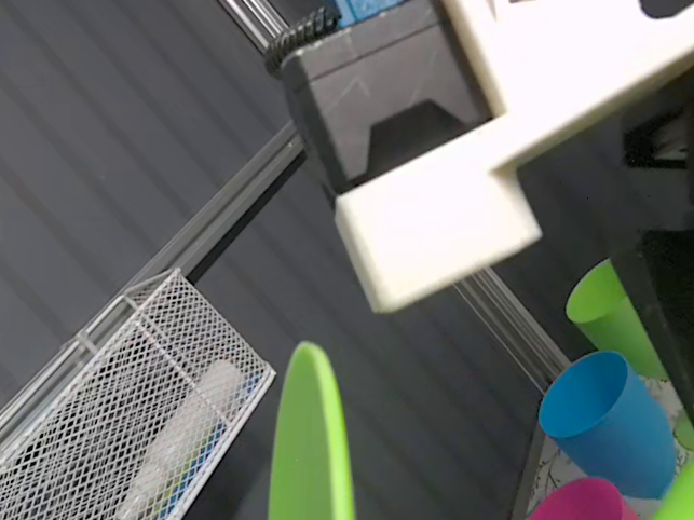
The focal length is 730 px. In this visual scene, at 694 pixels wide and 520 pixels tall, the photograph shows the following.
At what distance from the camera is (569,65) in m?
0.117

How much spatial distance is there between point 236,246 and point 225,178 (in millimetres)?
73

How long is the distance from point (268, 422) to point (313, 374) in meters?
0.593

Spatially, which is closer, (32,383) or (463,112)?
(463,112)

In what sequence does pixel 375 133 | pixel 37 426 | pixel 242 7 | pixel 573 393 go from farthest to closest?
pixel 242 7 > pixel 573 393 > pixel 37 426 > pixel 375 133

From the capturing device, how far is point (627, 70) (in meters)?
0.117

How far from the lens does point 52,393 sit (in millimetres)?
548

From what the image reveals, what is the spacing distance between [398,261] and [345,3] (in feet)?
0.145

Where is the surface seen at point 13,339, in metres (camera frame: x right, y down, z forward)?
(-0.258, 0.055, 0.567)

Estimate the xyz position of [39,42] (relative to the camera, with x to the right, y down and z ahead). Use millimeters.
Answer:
(-289, -193, 669)

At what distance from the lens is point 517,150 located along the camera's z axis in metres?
0.116

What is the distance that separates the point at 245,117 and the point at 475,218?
72.6 centimetres

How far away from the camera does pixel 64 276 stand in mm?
609

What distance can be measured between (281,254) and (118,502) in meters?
0.330

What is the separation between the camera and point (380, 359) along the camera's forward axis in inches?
32.09

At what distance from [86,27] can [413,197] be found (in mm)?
688

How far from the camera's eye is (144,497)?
503mm

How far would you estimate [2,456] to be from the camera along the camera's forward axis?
45.0 centimetres

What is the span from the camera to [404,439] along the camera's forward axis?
794 mm

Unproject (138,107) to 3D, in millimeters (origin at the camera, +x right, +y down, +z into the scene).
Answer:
(-209, -145, 718)

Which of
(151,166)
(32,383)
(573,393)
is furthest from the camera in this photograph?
(151,166)

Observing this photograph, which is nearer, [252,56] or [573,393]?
[573,393]

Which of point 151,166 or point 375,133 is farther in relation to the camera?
point 151,166
